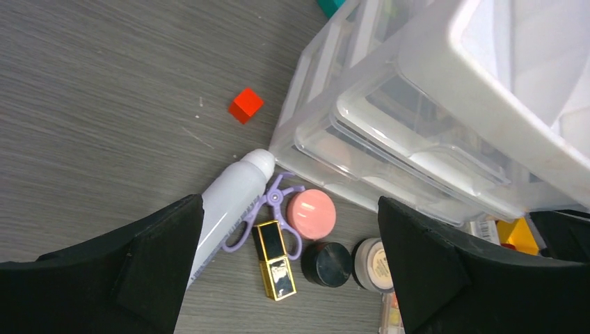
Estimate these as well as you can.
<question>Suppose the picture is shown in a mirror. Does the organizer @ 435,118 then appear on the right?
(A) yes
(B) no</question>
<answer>B</answer>
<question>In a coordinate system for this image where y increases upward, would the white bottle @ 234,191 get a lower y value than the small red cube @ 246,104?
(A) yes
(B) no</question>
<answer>A</answer>
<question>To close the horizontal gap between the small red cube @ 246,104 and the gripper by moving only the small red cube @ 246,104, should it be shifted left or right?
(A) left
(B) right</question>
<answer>B</answer>
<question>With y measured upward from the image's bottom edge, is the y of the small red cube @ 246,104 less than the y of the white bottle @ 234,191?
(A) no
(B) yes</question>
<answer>A</answer>
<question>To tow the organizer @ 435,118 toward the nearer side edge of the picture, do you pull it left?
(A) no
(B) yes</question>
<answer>A</answer>
